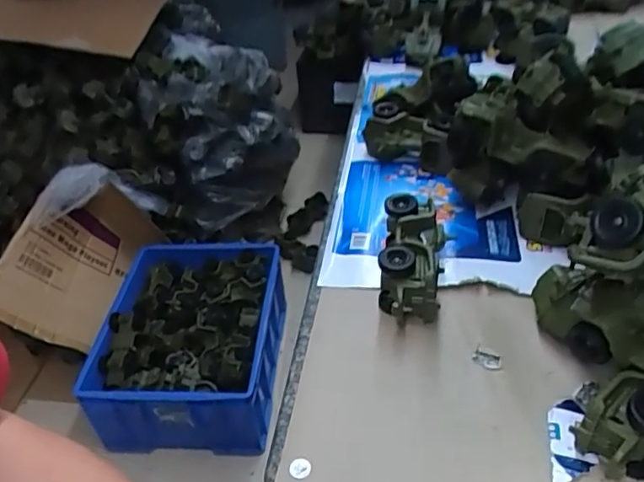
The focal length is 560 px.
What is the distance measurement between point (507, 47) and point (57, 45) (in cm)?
141.2

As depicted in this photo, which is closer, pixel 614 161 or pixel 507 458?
pixel 507 458

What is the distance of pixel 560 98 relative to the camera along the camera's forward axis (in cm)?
72.5

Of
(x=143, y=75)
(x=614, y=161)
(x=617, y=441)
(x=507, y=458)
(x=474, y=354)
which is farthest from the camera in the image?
(x=143, y=75)

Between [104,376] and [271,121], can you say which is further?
[271,121]

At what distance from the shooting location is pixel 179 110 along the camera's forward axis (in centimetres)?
154.8

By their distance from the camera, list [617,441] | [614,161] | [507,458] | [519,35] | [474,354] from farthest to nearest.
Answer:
1. [519,35]
2. [614,161]
3. [474,354]
4. [507,458]
5. [617,441]

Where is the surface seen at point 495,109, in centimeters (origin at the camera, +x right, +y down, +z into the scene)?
(22.8, -17.2, 74.0)

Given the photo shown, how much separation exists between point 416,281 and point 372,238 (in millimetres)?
182

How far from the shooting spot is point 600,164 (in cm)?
74.0

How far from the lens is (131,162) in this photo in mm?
1563

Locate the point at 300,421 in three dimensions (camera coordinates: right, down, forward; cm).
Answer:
(-2.3, 19.1, 59.4)

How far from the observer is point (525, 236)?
2.611 ft

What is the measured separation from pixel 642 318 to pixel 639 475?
14.6cm

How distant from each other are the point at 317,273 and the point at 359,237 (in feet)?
0.30

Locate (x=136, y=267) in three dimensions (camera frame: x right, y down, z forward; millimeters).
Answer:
(-511, 73, 1553)

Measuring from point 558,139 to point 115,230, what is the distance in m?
1.22

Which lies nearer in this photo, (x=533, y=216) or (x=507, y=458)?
(x=507, y=458)

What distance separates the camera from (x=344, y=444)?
0.57 metres

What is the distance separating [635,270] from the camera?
49.4 cm

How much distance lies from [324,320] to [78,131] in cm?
130.3

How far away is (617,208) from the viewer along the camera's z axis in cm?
50.8

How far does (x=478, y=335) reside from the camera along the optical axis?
0.66 meters
